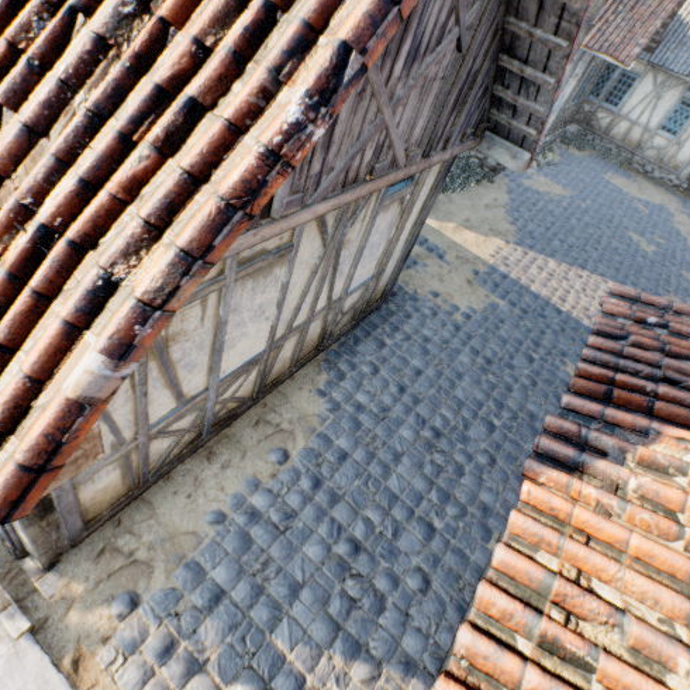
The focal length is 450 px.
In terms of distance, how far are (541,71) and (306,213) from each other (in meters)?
2.81

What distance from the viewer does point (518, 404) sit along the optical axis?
7046 mm

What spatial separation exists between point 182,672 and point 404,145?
4789mm

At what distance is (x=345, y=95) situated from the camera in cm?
157

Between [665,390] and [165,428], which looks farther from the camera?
[165,428]

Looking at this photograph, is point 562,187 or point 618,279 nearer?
point 618,279

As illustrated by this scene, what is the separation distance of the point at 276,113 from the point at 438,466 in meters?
5.11

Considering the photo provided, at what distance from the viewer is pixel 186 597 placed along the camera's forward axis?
412 centimetres

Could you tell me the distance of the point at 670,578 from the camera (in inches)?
71.6

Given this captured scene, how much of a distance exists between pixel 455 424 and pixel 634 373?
369 cm

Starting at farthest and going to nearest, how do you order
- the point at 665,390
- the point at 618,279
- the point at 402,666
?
the point at 618,279 > the point at 402,666 > the point at 665,390

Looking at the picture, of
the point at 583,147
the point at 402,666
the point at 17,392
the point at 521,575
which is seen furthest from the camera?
the point at 583,147

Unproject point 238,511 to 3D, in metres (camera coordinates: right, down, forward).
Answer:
(-1.10, 1.72, 4.74)

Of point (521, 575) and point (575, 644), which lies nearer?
point (575, 644)

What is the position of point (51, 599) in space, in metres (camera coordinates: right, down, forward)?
(-2.45, 2.11, 3.83)

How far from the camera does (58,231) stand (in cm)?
168

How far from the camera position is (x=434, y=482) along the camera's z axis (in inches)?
223

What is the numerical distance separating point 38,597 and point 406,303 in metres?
6.18

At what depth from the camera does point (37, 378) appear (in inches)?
61.3

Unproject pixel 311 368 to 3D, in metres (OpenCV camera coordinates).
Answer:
(-0.46, 0.31, 6.32)

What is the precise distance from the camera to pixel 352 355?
22.0 feet

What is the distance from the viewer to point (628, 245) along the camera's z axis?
12741mm

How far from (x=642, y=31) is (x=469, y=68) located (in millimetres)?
14471
